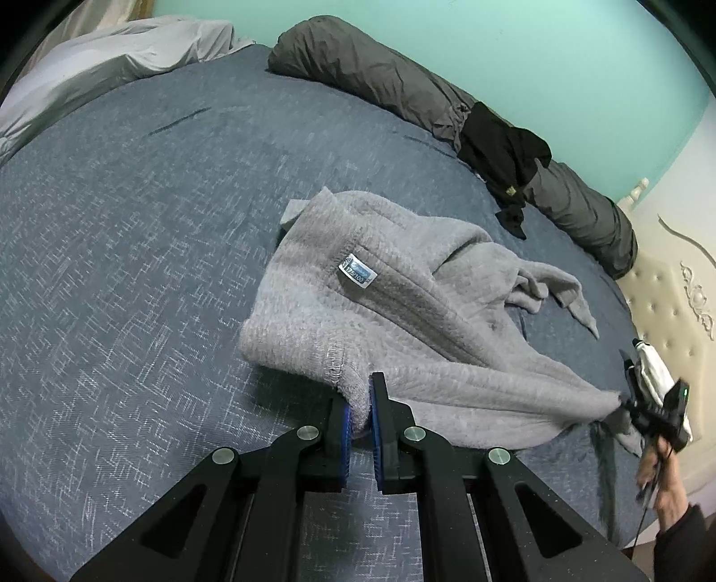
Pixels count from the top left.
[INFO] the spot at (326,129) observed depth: 47 centimetres
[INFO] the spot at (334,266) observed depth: 16 centimetres
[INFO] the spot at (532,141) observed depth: 76 centimetres
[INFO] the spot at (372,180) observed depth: 41 centimetres
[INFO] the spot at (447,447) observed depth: 7 centimetres
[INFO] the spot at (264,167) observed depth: 32 centimetres
